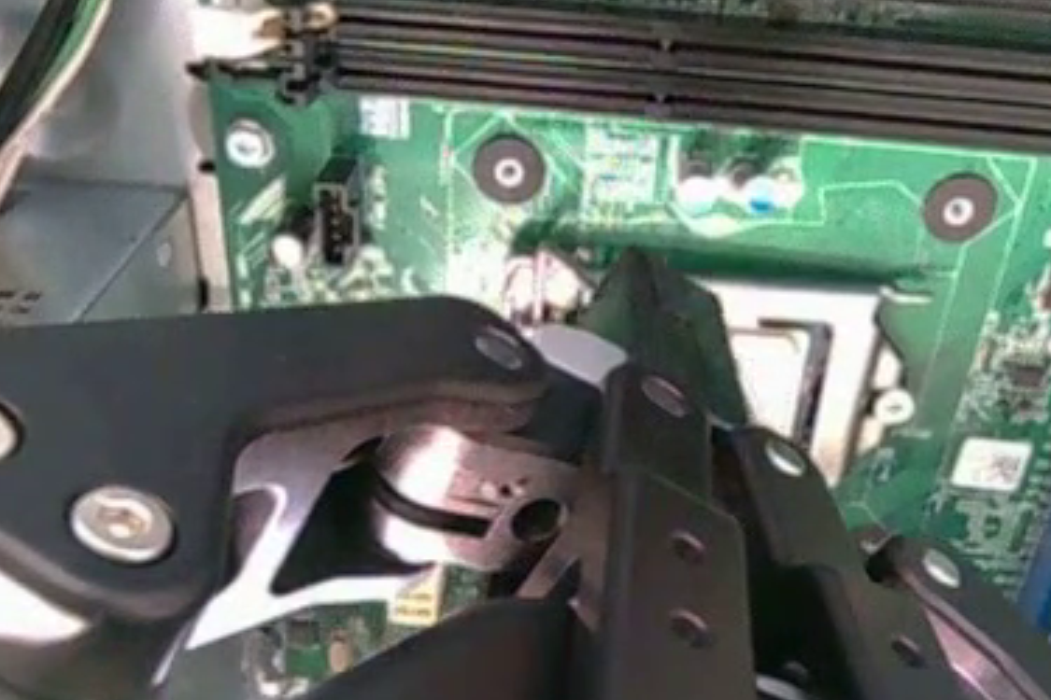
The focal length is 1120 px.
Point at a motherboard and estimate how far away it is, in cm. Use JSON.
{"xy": [1015, 93], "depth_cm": 17.0}
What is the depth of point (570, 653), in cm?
8.8
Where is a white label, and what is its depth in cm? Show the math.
Location: (990, 466)
Edges: (956, 460), (1028, 470)
Span in pixels = sqrt((1028 - 956)**2 + (470 - 460)**2) = 73 px
Actual span ~ 1.4 cm
Distance from the camera = focal length * actual span / span in pixels = 1120 * 1.4 / 73 = 21.5 cm
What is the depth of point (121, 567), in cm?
7.0
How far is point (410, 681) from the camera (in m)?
0.080
